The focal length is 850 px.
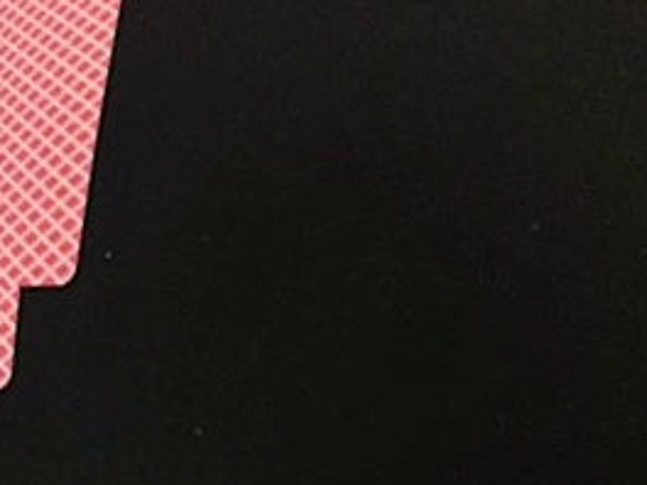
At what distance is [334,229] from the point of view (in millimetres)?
117

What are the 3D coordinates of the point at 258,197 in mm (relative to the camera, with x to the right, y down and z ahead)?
(-9, -7, 124)

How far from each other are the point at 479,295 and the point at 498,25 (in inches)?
1.54

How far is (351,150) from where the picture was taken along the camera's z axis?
120mm

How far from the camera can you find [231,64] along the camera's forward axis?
132 mm

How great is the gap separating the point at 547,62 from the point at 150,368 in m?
0.072

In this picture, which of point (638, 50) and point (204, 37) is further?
point (204, 37)

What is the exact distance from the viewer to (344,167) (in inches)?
4.70

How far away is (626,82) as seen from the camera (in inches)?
4.20

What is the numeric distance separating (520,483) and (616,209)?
0.119ft

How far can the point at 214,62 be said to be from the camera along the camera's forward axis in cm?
13.4

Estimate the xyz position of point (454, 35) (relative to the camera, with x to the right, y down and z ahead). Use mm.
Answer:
(19, -30, 118)

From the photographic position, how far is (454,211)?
11.1 cm

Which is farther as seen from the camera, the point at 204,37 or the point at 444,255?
the point at 204,37

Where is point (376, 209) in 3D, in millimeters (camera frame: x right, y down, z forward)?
(7, -5, 116)

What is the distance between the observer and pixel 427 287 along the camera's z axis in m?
0.110

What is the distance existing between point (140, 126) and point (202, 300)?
3.3cm

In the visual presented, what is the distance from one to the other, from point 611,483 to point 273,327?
0.050 meters

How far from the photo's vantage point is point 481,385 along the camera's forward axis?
4.07 inches

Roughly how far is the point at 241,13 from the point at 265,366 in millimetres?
58
